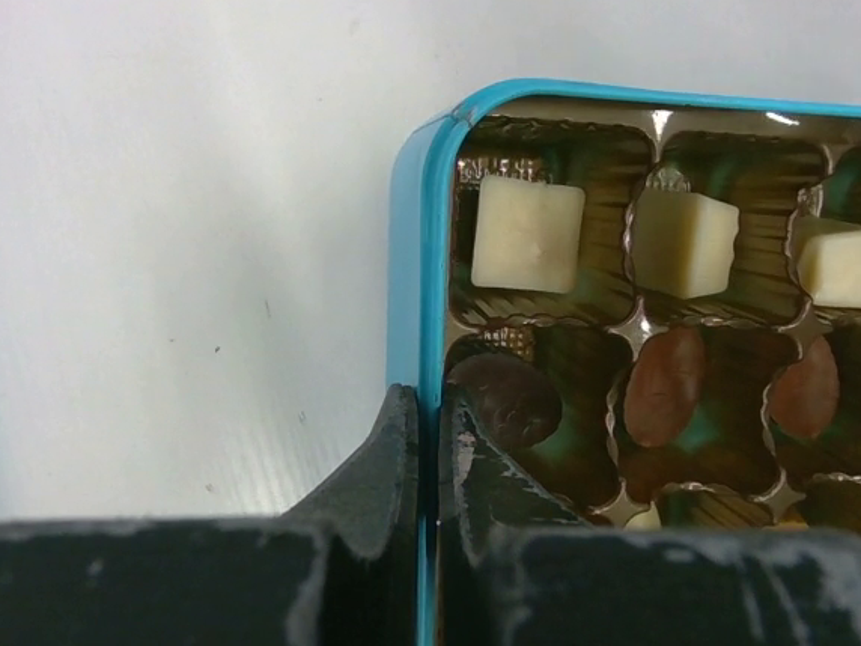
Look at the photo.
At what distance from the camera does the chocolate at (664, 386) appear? 17.7 centimetres
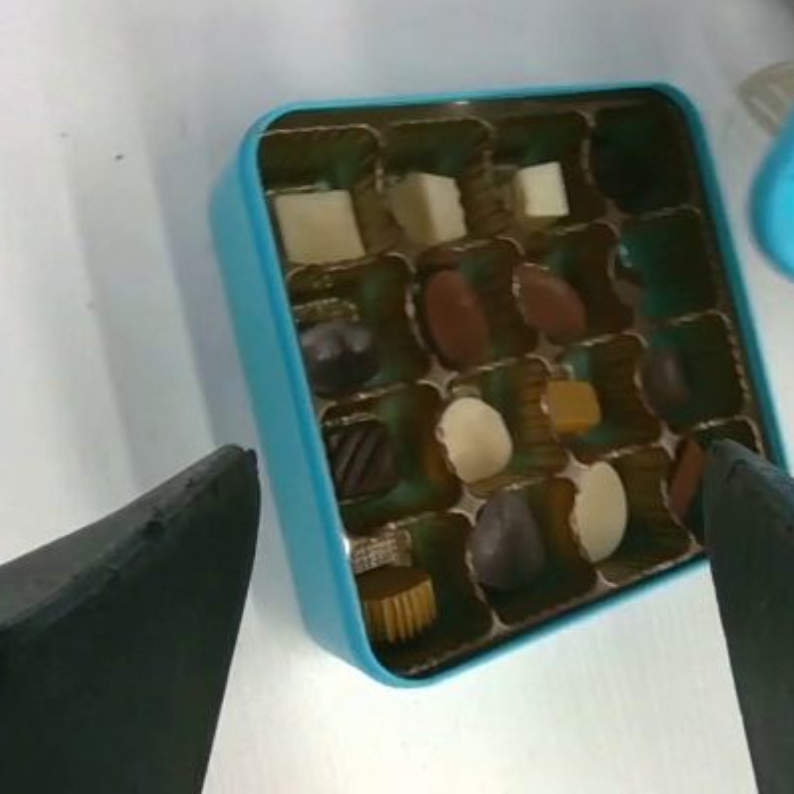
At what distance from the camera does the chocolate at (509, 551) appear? 30.0 centimetres
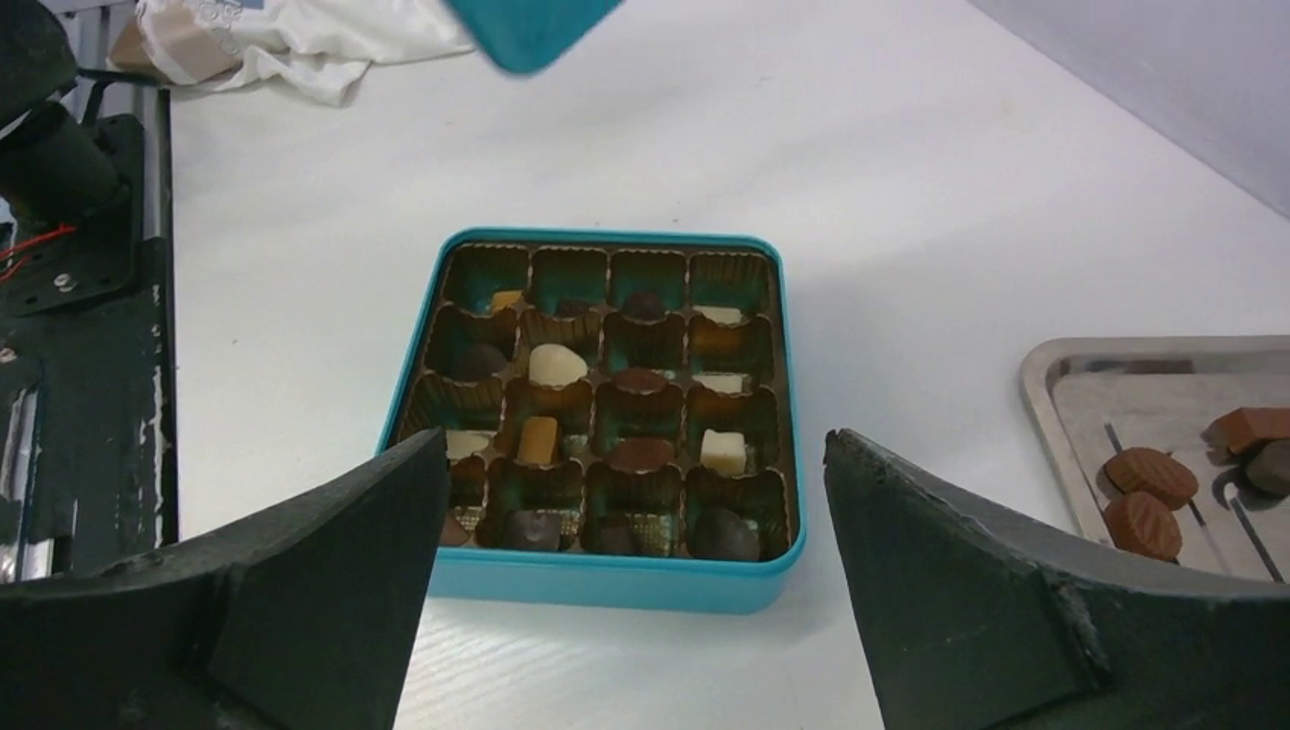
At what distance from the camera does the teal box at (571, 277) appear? 36.4 centimetres
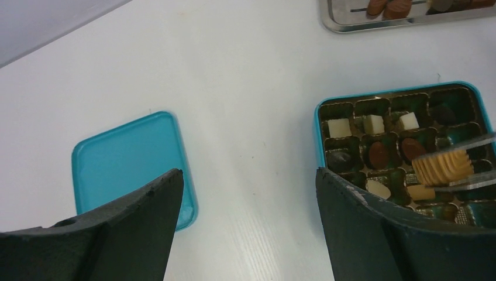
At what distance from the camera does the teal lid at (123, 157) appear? 40.2 centimetres
